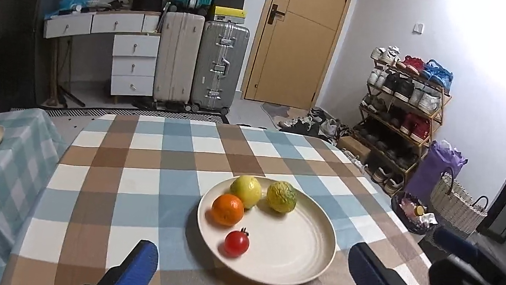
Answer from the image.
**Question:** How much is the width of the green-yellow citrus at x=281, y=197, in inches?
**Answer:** Roughly 1.9in.

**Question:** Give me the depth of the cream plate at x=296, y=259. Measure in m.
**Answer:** Roughly 0.295m.

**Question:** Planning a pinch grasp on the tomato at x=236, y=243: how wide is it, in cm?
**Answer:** Roughly 3.3cm.

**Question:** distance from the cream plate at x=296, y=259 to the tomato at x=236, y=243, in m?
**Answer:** Roughly 0.092m.

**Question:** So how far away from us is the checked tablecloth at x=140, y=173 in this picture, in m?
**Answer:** Roughly 0.354m.

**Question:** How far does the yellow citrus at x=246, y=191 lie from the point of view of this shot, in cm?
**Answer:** Roughly 32.4cm.

